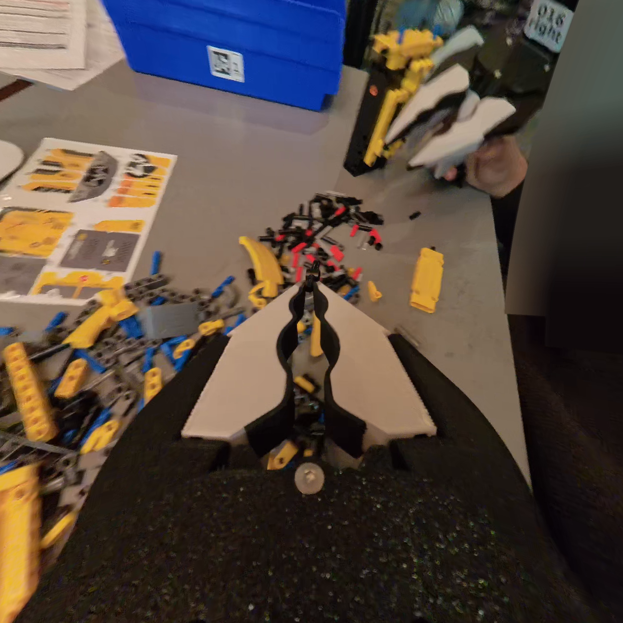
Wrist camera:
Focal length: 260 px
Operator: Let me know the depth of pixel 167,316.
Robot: about 0.182 m
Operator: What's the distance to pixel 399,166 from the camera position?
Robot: about 0.347 m
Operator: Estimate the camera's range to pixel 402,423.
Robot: about 0.066 m
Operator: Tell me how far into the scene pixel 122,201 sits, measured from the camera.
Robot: about 0.249 m
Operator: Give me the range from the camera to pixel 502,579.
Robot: about 0.040 m
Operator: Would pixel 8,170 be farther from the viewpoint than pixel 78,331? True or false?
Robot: true
